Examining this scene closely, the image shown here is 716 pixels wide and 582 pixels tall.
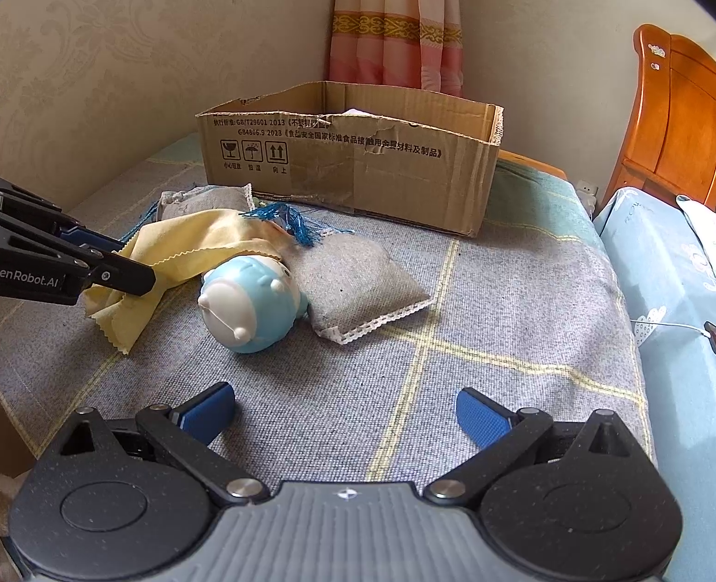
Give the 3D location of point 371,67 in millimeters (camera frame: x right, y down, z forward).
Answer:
(38, -567, 737)

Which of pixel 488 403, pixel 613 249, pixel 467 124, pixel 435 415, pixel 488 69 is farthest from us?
pixel 488 69

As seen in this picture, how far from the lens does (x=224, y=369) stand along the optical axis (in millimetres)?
158

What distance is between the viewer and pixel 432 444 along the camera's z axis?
134 mm

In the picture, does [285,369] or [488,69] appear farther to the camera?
[488,69]

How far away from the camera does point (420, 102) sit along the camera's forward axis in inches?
15.86

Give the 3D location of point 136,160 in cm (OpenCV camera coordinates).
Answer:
(-30.9, -18.9, 38.7)

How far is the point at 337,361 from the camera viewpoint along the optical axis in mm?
167

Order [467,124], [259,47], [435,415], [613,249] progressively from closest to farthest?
[435,415] < [467,124] < [259,47] < [613,249]

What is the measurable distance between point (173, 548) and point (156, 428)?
0.043 metres

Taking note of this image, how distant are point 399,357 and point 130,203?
0.308m

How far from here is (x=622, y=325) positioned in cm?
19.0

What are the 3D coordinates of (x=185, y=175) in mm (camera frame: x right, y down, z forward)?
(-190, -131, 332)

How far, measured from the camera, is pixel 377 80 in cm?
75.7

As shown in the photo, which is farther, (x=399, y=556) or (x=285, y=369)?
(x=285, y=369)

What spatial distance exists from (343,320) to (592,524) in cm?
14.6

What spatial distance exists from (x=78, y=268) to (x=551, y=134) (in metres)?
1.312

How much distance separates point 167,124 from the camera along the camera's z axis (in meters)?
0.416

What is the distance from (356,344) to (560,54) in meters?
1.241

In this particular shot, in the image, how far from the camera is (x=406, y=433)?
0.138 metres

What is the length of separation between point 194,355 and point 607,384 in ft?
0.760

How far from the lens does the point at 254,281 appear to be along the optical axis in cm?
14.2

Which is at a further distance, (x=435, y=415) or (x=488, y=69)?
(x=488, y=69)
